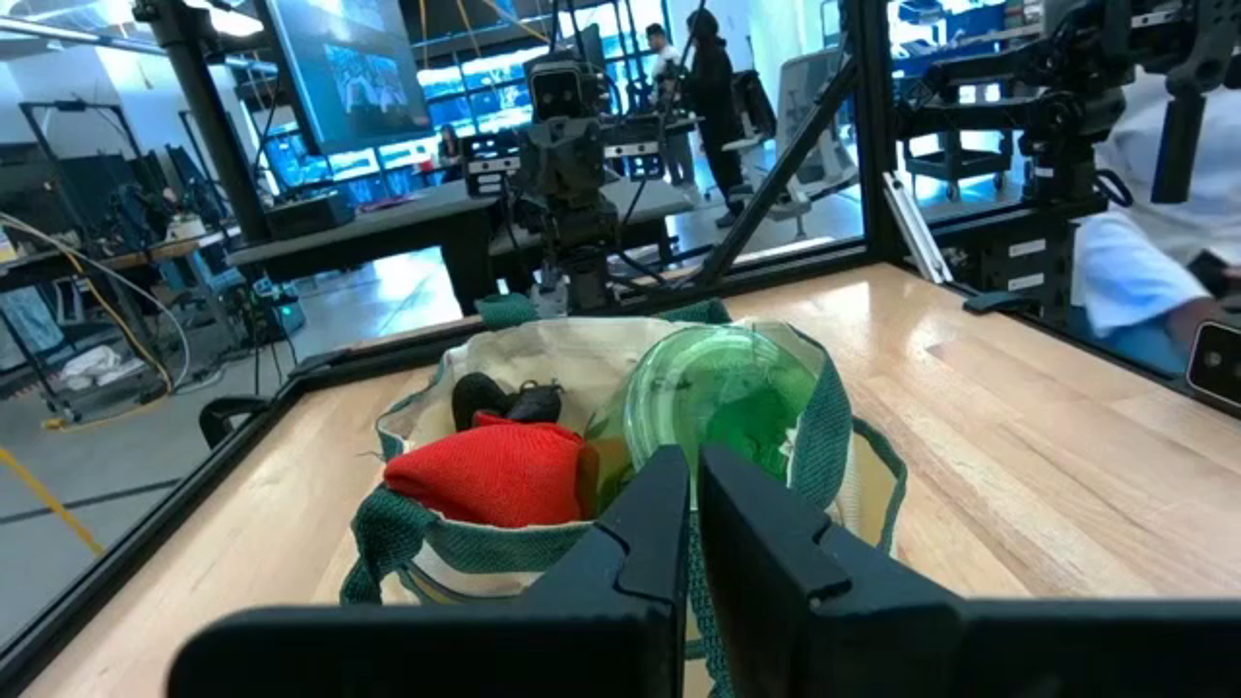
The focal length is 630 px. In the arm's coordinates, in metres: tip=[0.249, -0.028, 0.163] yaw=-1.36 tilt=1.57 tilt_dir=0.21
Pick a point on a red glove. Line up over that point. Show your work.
Red glove: at (491, 475)
Spot straight below the gripper: below the image
Offset right in the image ≈ -0.059 m
Offset up in the image ≈ 0.072 m
Image right, in the arm's axes = (cos(yaw), sin(yaw)) = (cos(-1.36), sin(-1.36)) = (0.209, -0.978)
Image up, in the arm's axes = (-sin(yaw), cos(yaw)) = (0.978, 0.209)
Move = offset right × image right + offset up × image up = -0.059 × (0.209, -0.978) + 0.072 × (0.978, 0.209) = (0.058, 0.073) m
Target = tip + move = (0.249, -0.028) + (0.058, 0.073) = (0.307, 0.045) m
Distance to move = √(0.058² + 0.073²) = 0.093 m
Lined up before the move (within 0.02 m)? 0.093 ≥ 0.02, so no
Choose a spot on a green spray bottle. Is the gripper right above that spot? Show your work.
Green spray bottle: at (722, 396)
Spot straight below the gripper: below the image
Offset right in the image ≈ 0.014 m
Offset up in the image ≈ 0.071 m
Image right, in the arm's axes = (cos(yaw), sin(yaw)) = (cos(-1.36), sin(-1.36)) = (0.209, -0.978)
Image up, in the arm's axes = (-sin(yaw), cos(yaw)) = (0.978, 0.209)
Move = offset right × image right + offset up × image up = 0.014 × (0.209, -0.978) + 0.071 × (0.978, 0.209) = (0.072, 0.001) m
Target = tip + move = (0.249, -0.028) + (0.072, 0.001) = (0.321, -0.027) m
Distance to move = √(0.072² + 0.001²) = 0.072 m
Lined up (within 0.02 m)? 0.072 ≥ 0.02, so no
